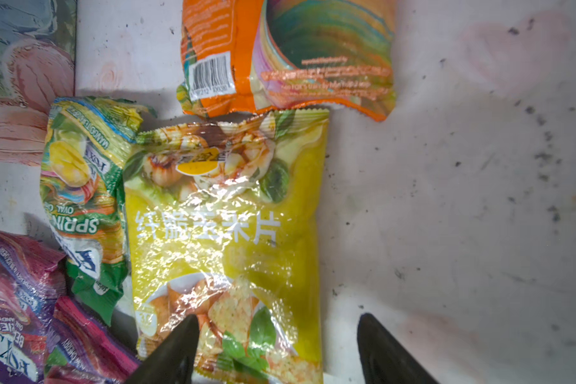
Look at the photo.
- Which object is farther from the gripper's fingertips in 3D space, the orange packet located at (270,55) or the green packet located at (93,125)?
a) the green packet
b) the orange packet
- a) the green packet
- Picture-wise, does getting the yellow packet located at (223,183) to the green packet located at (93,125) require moving it down or up?
a) up
b) down
- a) up
- With the yellow packet located at (223,183) as the goal, is the required motion of the green packet located at (93,125) to the left or to the right in the image?
a) left
b) right
- b) right
